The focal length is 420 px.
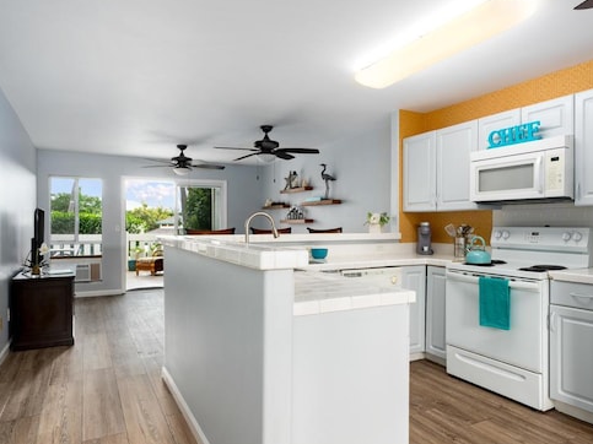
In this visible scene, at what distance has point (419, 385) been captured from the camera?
309cm

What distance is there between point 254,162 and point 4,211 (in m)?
4.69

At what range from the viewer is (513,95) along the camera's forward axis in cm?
369

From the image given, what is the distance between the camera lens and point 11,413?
271 centimetres

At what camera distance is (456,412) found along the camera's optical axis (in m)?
2.61

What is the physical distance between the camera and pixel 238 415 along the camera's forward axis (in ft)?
5.47

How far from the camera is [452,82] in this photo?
3.63 m

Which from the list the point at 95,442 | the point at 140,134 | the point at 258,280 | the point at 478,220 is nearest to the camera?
the point at 258,280

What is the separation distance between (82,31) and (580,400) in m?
3.86

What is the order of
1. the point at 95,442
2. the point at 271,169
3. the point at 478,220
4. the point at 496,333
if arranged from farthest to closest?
the point at 271,169, the point at 478,220, the point at 496,333, the point at 95,442

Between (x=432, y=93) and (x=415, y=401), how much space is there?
273 cm

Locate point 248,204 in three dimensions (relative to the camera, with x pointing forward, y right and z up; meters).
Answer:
(8.73, -0.97, 0.36)

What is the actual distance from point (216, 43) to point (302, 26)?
656mm

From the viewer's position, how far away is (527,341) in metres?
2.68

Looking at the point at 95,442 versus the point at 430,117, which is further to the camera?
the point at 430,117

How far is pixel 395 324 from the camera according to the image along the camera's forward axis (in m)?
1.72

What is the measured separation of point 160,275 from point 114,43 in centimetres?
703

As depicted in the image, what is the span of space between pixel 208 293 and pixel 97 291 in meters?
6.06

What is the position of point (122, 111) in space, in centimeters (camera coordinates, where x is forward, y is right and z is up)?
(473, -190, 121)

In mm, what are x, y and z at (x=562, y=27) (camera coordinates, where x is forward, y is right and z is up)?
(2604, 1672, 1218)

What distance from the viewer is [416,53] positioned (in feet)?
9.21

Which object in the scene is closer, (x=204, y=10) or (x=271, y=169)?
(x=204, y=10)

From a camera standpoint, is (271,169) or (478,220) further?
(271,169)
